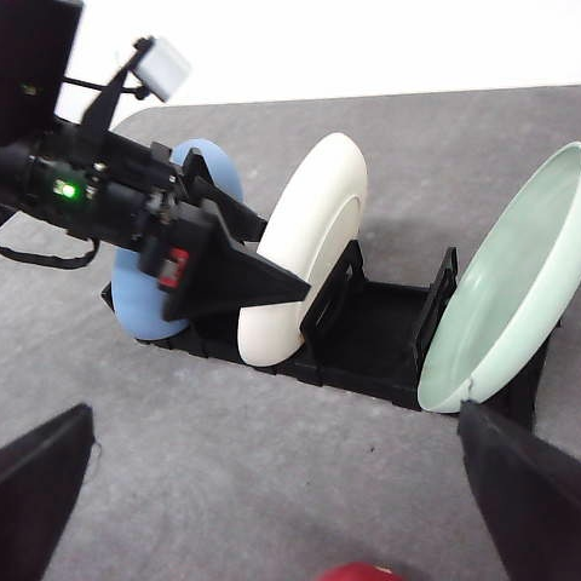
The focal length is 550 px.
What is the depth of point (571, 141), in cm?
58.4
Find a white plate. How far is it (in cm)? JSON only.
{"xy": [316, 217], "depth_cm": 36.6}
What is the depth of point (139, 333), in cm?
49.7
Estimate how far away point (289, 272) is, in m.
0.35
